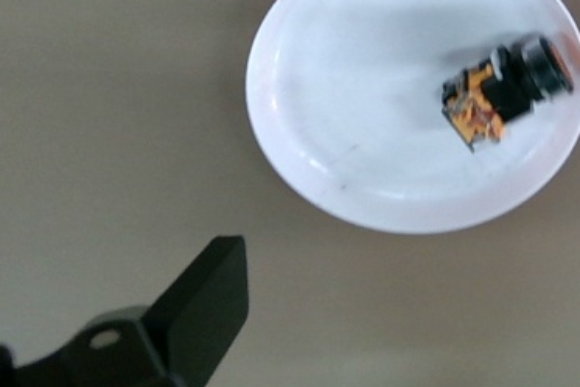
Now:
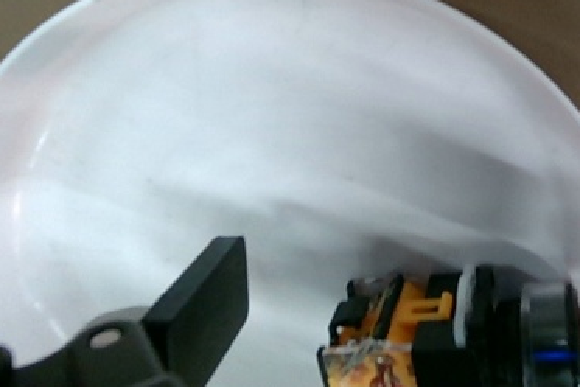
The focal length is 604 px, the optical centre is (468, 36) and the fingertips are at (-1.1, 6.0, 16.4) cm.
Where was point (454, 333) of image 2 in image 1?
[496, 75]
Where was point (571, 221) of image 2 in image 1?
[530, 8]
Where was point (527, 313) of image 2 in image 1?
[526, 57]
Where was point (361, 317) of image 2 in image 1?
[455, 92]
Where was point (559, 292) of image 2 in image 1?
[537, 44]
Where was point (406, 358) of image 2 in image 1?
[481, 95]
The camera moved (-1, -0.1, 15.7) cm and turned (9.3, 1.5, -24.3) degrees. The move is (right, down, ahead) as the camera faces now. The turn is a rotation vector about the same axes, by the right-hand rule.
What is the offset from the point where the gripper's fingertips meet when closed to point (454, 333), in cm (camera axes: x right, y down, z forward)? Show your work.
Same point in image 1: (496, 75)
Lens distortion: small
Without the rotation = (496, 75) rotated by (-9.3, -1.5, 24.3) degrees = (441, 177)
Parallax in y = 177 - 333 = -156 px
Pixels from centre = 177 - 36 = 141 px
Depth = (focal length * move down - pixels from centre * move ahead) / parallax = (604 * (-0.1) - 141 * 15.7) / (-156) = (-60.4 - 2213.7) / (-156) = -2274.1 / (-156) = 14.6 cm
Right of the camera = (x - centre x) * depth / focal length = (454 - 468) * 14.6 / 604 = -0.3 cm
Down from the camera = (y - centre y) * depth / focal length = (333 - 36) * 14.6 / 604 = 7.2 cm
From the fingertips = (right, down, depth) - fingertips = (-0.3, 7.2, 14.6) - (-1.1, 6.0, 16.4) = (0.8, 1.2, -1.8) cm
Is that point where the fingertips would close? maybe
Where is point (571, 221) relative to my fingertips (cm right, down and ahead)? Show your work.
Same point in image 1: (530, 8)
Lens distortion: small
Without the rotation = (530, 8) rotated by (-9.3, -1.5, 24.3) degrees = (500, 128)
Parallax in y = 128 - 221 = -93 px
Pixels from centre = 128 - 36 = 92 px
Depth = (focal length * move down - pixels from centre * move ahead) / parallax = (604 * (-0.1) - 92 * 15.7) / (-93) = (-60.4 - 1444.4) / (-93) = -1504.8 / (-93) = 16.2 cm
Right of the camera = (x - centre x) * depth / focal length = (571 - 468) * 16.2 / 604 = 2.8 cm
Down from the camera = (y - centre y) * depth / focal length = (221 - 36) * 16.2 / 604 = 5.0 cm
From the fingertips = (right, down, depth) - fingertips = (2.8, 5.0, 16.2) - (-1.1, 6.0, 16.4) = (3.9, -1.0, -0.2) cm
Is that point where the fingertips would close? maybe
